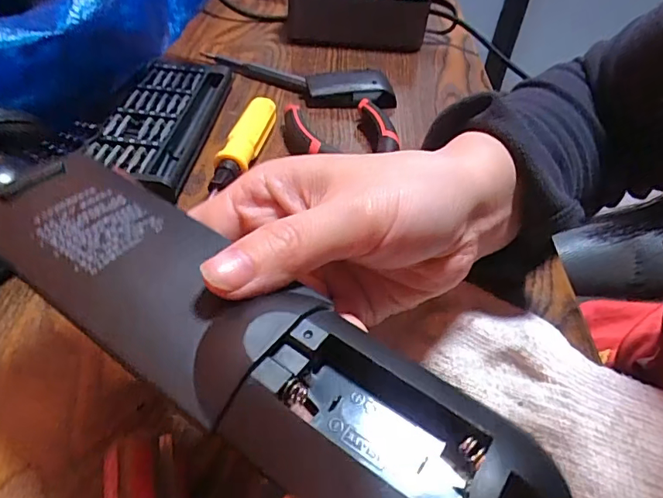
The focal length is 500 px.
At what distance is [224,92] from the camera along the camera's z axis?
0.36 metres

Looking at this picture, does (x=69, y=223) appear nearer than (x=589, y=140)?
Yes

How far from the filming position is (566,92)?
0.28 metres

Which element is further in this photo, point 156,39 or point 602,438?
point 156,39

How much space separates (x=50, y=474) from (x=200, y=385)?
9.0 centimetres

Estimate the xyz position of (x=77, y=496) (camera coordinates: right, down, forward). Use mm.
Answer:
(-85, 83, 168)

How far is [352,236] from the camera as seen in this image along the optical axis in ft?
0.50

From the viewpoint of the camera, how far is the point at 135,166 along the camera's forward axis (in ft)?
0.93

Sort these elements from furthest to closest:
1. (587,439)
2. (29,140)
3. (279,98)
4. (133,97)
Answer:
(279,98), (133,97), (29,140), (587,439)

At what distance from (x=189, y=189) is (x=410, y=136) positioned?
0.554ft

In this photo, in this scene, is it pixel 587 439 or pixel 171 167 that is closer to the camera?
pixel 587 439

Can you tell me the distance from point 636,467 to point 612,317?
331mm

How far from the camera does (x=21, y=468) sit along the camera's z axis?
0.17m

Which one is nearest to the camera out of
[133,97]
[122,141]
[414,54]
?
[122,141]

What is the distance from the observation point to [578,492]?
17.3 centimetres

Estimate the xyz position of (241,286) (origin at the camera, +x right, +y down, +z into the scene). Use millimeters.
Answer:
(-24, 10, 135)

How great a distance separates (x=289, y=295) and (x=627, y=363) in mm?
321

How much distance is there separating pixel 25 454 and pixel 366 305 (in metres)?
0.13

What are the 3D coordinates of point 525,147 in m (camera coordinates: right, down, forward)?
(0.080, -0.042, 0.206)

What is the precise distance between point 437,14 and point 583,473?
42.5cm

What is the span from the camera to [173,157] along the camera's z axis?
11.97 inches

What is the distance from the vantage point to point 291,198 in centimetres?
17.2

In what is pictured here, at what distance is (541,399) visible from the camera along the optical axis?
20.2 cm
